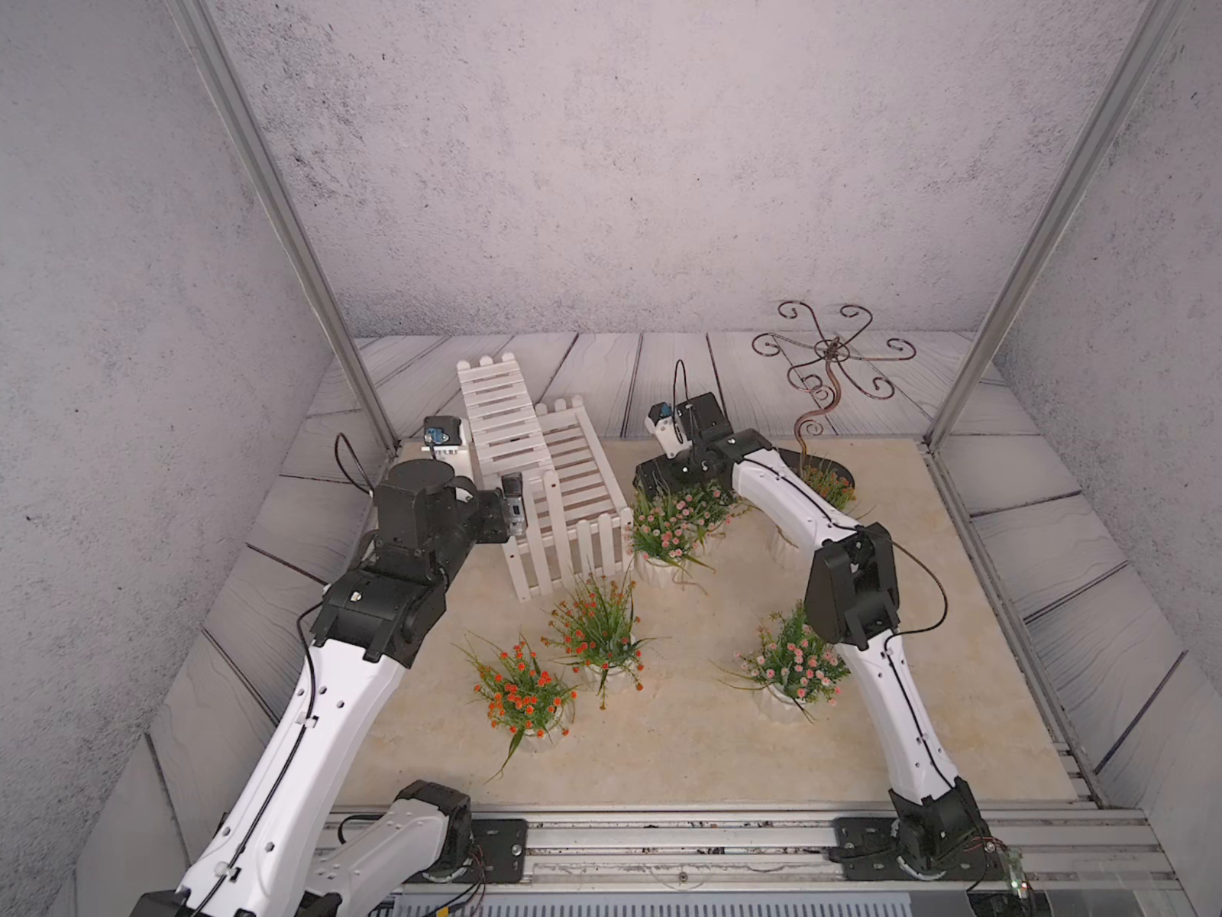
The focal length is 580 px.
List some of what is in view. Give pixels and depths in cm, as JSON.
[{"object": "orange flower potted plant", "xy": [521, 701], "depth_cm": 72.2}, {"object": "bronze wire scroll stand", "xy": [829, 352], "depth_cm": 92.5}]
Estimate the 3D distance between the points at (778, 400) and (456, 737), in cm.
86.0
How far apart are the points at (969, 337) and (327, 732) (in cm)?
117.4
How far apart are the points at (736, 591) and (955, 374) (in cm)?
62.7
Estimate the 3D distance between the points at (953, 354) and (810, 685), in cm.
73.7
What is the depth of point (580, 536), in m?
0.911
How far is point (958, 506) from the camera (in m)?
1.177
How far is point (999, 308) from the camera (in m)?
1.010
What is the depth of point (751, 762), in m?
0.824
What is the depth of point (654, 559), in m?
0.945
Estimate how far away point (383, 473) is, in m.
1.247
